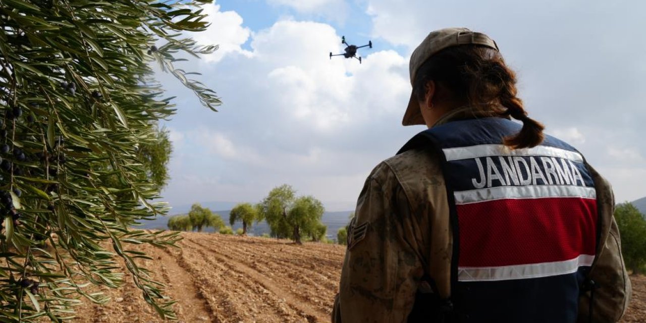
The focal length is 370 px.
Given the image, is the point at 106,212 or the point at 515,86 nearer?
the point at 515,86

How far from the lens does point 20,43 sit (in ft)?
5.38

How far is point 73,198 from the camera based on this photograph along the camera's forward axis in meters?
1.75

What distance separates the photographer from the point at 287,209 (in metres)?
37.6

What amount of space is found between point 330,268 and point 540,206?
14.9 metres

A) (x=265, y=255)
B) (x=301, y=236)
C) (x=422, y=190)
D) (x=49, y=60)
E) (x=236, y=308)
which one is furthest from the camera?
(x=301, y=236)

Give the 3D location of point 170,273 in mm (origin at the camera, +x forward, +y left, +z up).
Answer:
(12102, 4978, -3645)

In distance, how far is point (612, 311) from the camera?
1674 mm

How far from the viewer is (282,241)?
32.7 meters

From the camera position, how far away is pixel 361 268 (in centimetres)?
137

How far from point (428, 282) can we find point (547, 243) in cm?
48

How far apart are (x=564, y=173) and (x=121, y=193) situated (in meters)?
2.20

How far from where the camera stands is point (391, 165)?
1443 mm

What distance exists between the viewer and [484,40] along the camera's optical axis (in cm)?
166

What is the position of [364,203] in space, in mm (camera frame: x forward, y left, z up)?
(1441, -162, -162)

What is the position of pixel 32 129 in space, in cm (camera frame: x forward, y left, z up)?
(173, 136, 15)

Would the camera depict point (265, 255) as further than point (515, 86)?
Yes

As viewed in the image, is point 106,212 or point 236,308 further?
point 236,308

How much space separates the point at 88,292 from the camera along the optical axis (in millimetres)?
2406

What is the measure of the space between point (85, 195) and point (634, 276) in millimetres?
31080

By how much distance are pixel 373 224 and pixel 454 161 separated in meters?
0.40

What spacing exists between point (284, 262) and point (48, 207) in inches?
622

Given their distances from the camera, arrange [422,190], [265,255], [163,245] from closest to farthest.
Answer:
[422,190]
[163,245]
[265,255]
